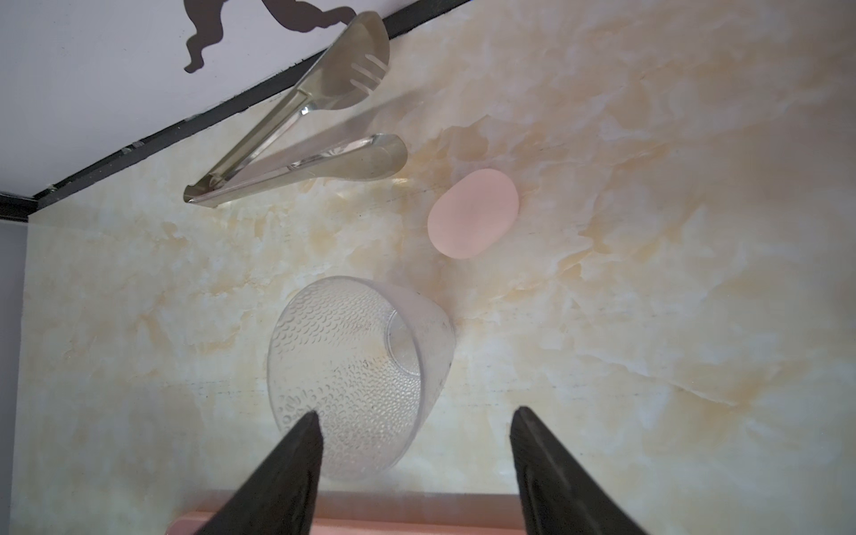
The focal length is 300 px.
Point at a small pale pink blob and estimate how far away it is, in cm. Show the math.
Location: (474, 214)
Edge pixels: (434, 245), (513, 182)
Span in pixels = √((513 - 434)² + (245 - 182)²) = 101 px
True span ≈ 5.9 cm
Depth = focal length · true span / span in pixels = 300 · 5.9 / 101 = 17.5 cm
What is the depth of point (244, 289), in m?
0.282
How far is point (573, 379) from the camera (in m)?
0.177
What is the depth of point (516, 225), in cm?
19.7
